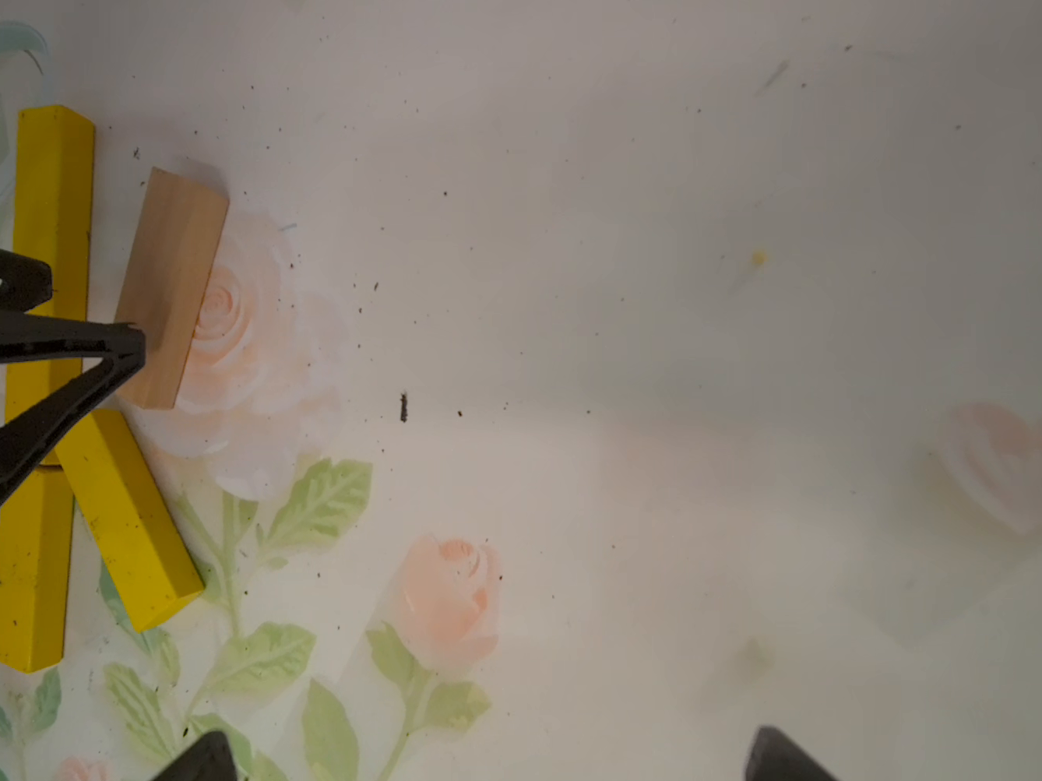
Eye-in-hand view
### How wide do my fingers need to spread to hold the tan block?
Probably around 3.7 cm.

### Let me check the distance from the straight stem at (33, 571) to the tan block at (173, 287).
It's about 14.4 cm.

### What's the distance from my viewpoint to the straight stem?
Around 24.8 cm.

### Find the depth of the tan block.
It's about 22.8 cm away.

